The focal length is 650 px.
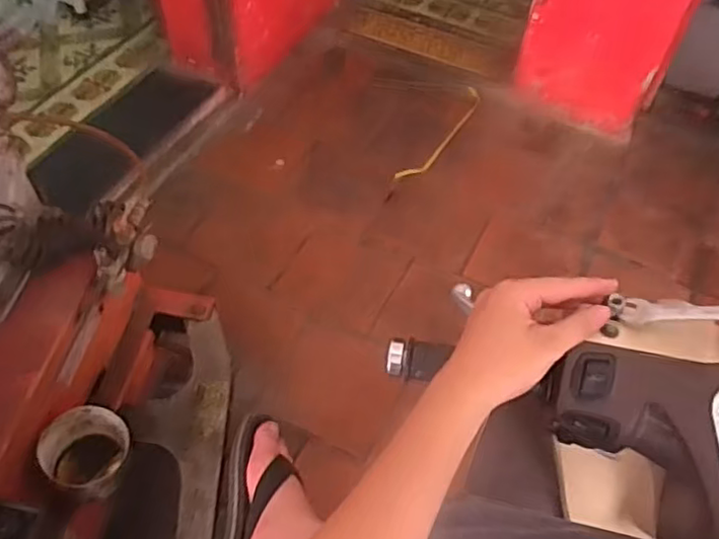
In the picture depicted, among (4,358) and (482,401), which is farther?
(4,358)

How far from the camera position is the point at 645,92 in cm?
215.3

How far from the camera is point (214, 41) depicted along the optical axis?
2.03 metres

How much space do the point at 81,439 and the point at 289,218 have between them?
925mm

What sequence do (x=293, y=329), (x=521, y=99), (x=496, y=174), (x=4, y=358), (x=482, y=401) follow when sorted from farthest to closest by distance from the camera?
1. (x=521, y=99)
2. (x=496, y=174)
3. (x=293, y=329)
4. (x=4, y=358)
5. (x=482, y=401)

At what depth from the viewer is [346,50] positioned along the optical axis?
2323mm

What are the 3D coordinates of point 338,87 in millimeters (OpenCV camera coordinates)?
(-70, -608, 2174)

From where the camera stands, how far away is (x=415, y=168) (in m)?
2.02

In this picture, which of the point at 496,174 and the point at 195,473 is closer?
the point at 195,473

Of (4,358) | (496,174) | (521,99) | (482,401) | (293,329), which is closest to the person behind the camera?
(482,401)

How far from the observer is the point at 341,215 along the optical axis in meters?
1.91

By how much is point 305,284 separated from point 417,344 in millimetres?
1275

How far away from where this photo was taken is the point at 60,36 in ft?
7.28

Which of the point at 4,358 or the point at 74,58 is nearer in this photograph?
the point at 4,358

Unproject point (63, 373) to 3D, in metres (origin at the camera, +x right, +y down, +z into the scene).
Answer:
(-0.476, 0.167, 1.062)

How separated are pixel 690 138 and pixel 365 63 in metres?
1.12

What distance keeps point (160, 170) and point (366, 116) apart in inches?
26.34

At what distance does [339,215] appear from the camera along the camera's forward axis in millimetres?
1907

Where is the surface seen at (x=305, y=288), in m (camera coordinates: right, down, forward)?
(-0.146, 0.051, 1.779)

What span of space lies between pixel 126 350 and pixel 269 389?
0.48 meters

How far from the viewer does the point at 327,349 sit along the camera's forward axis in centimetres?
171.3

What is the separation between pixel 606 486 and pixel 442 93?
1.75 m

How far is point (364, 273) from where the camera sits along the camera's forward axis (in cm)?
182.3
